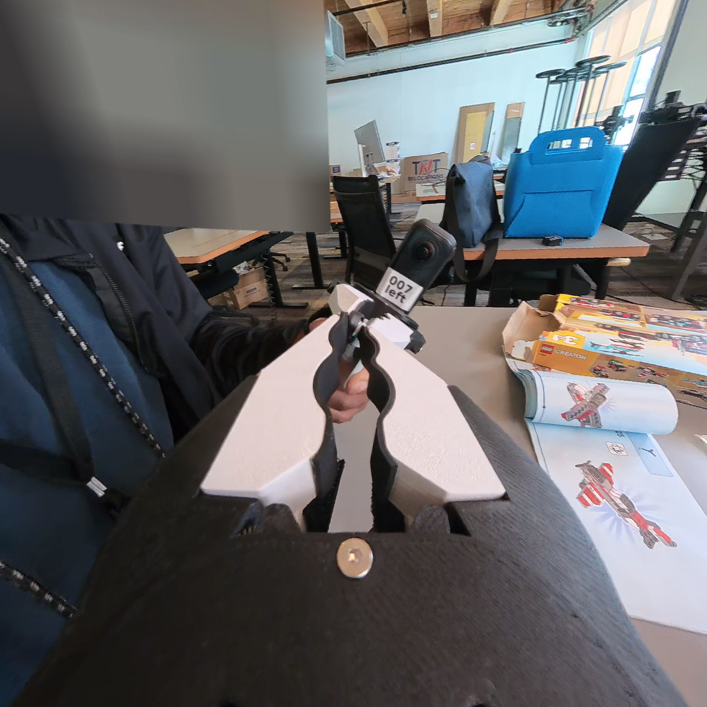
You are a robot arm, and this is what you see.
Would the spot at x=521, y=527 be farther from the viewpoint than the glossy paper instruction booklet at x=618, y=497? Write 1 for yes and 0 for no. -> 0
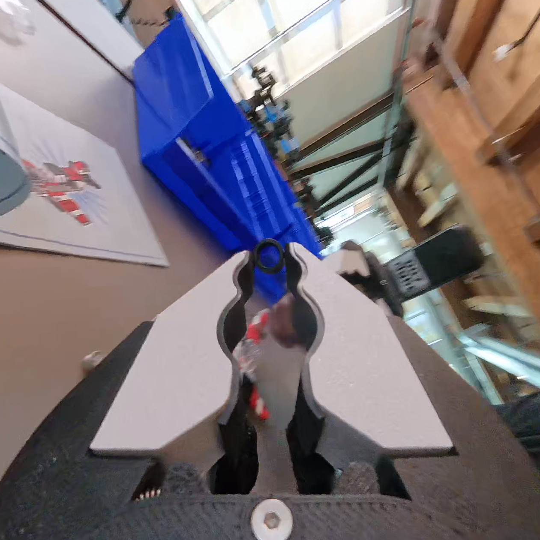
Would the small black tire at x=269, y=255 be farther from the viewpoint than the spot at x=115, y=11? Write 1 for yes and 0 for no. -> 0
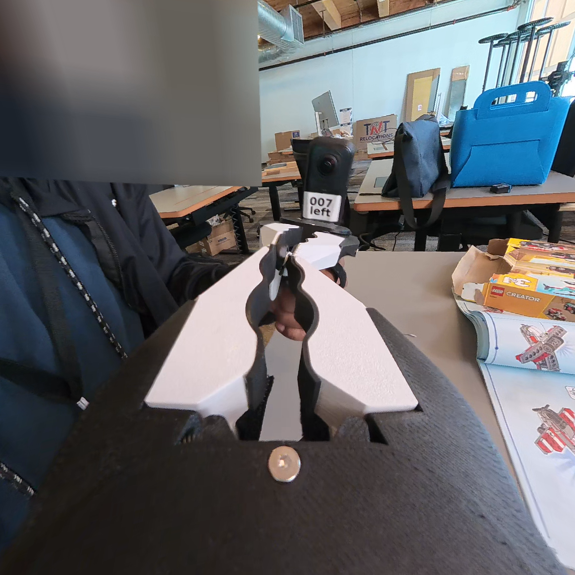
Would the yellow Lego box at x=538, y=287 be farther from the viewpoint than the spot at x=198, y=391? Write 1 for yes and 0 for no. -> 1
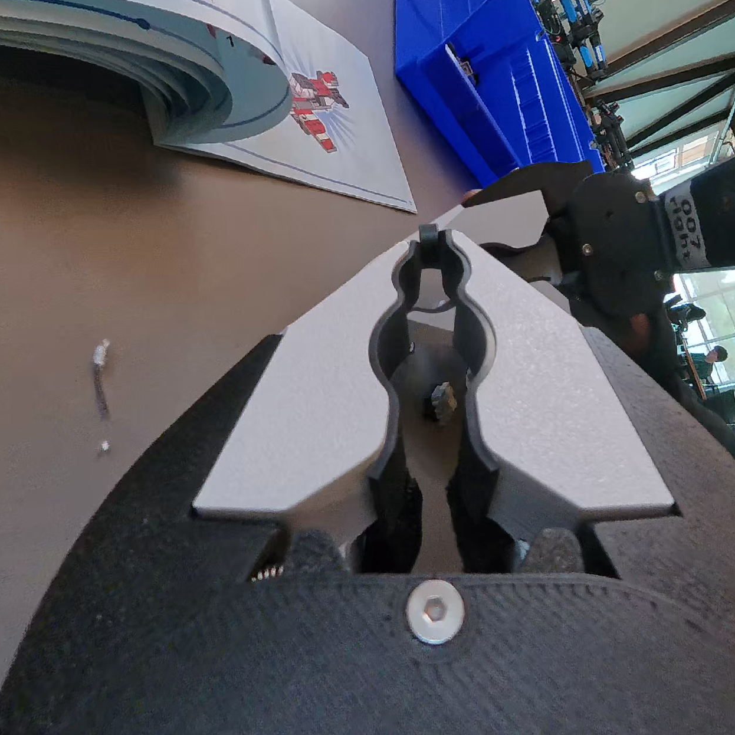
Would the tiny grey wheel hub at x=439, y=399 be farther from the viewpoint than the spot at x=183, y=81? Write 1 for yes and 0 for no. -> 1
